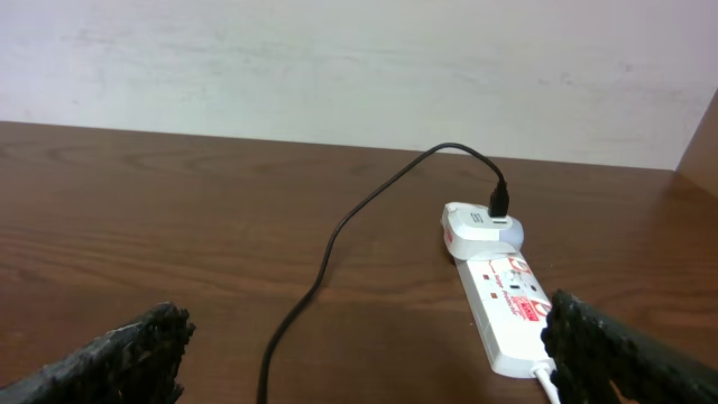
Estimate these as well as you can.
I need to know which is nearer the camera, the surface at column 156, row 350 or the surface at column 528, row 359.
=> the surface at column 156, row 350
Does the surface at column 491, row 189 fall at a range of less than 40 centimetres from the camera? (Y/N)
=> N
Straight-line distance, the surface at column 528, row 359 to the surface at column 568, row 69? Give it in centimetres.
=> 47.7 centimetres
Checking: how far is the surface at column 701, row 238 from my camera right now? Give it in centimetres.
=> 44.0 centimetres
I want to know how far the surface at column 613, row 297 is from the surface at column 495, row 254. Give it in centimetres.
=> 12.4 centimetres
What's the as-the-crow-flies distance from the surface at column 156, row 350 to the surface at column 491, row 189? Give it in centimetres.
=> 49.4 centimetres
